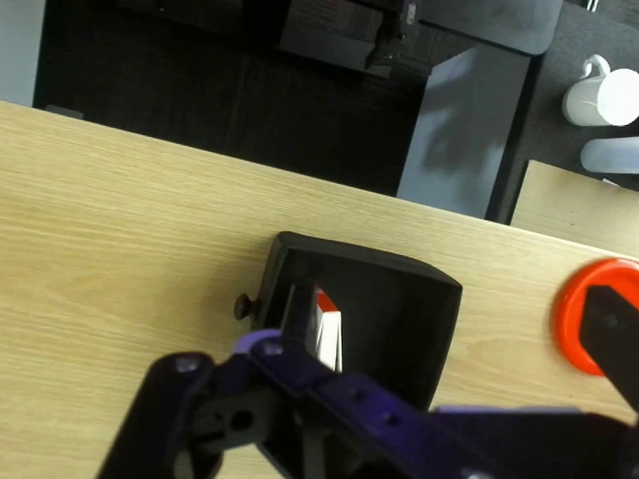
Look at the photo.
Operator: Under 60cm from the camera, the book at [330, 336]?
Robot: Yes.
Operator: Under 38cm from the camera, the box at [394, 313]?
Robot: No.
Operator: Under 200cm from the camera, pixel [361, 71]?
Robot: Yes.
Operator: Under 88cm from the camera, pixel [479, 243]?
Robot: Yes.
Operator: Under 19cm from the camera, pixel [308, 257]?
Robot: No.
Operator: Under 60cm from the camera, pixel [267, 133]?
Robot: No.
